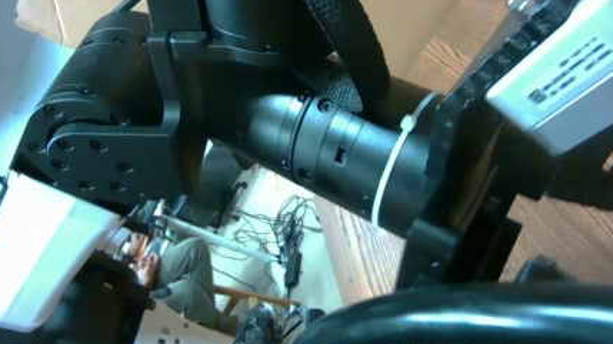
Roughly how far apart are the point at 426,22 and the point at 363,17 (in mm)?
814

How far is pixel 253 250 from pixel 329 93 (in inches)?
122.92

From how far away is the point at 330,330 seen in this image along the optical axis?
6.8cm

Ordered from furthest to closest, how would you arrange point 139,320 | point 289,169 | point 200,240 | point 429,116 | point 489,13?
point 200,240 > point 489,13 > point 139,320 > point 289,169 > point 429,116

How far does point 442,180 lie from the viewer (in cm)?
14.1

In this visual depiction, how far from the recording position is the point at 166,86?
17.3 centimetres

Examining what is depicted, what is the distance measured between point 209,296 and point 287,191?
1.22 m

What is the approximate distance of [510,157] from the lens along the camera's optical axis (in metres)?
0.15

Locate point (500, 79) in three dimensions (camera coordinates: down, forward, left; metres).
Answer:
(-0.023, 0.112, -0.047)

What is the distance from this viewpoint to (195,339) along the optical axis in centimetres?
41.6

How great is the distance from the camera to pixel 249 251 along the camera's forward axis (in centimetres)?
315.7

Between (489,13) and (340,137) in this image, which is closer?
(340,137)

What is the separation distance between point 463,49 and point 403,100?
69.5 cm

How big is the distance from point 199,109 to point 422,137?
8.9 centimetres

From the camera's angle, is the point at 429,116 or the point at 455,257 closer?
the point at 455,257

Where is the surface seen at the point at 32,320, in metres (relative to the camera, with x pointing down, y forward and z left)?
(0.102, 0.315, 0.188)

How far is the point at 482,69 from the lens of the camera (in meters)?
0.11

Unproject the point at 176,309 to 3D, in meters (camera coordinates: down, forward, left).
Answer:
(0.535, 1.812, 0.508)

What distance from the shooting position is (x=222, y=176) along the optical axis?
393.5cm

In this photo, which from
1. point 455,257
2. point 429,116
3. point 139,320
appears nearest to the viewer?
point 455,257

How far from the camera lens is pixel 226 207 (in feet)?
12.85

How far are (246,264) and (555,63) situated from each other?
10.789ft
